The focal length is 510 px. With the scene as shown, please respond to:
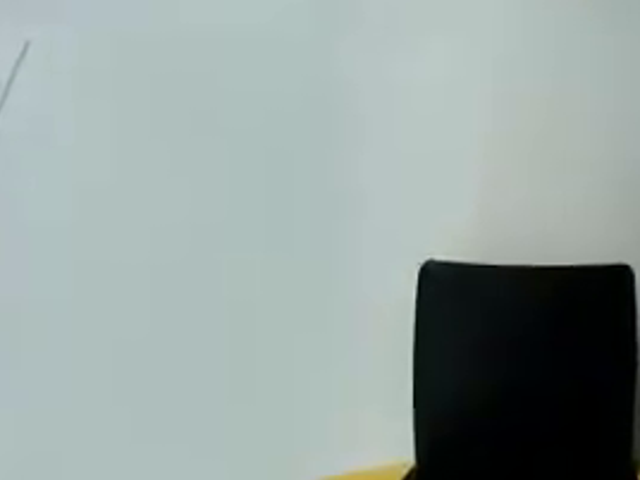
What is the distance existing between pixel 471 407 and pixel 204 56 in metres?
0.185

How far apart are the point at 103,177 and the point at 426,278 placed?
0.572 feet

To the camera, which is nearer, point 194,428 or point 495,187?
point 495,187

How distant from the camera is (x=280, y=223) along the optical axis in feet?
0.555

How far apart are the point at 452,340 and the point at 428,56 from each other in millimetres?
105

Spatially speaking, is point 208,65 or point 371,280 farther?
point 208,65

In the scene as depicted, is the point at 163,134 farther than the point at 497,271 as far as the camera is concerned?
Yes

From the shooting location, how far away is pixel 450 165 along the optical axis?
0.148 meters

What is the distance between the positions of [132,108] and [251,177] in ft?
0.300

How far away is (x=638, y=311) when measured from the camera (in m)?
0.113

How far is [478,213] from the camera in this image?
140 millimetres

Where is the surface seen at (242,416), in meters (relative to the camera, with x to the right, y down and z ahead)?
(-0.028, 0.055, 0.157)

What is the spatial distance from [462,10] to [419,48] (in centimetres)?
2.2

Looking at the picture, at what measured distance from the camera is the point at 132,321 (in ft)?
0.620

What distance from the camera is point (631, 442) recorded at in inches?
3.29

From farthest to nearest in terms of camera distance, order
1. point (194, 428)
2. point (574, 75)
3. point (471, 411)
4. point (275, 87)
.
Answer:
1. point (275, 87)
2. point (194, 428)
3. point (574, 75)
4. point (471, 411)

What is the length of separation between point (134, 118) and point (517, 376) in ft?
0.656

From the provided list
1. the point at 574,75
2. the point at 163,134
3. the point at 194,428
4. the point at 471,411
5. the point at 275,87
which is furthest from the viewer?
the point at 163,134

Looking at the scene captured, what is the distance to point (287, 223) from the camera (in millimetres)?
168

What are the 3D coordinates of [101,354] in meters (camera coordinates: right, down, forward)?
(-0.095, 0.045, 0.194)

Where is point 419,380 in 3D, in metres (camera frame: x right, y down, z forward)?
(0.020, 0.030, 0.103)

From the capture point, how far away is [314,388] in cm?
14.9

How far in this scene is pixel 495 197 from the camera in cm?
13.9
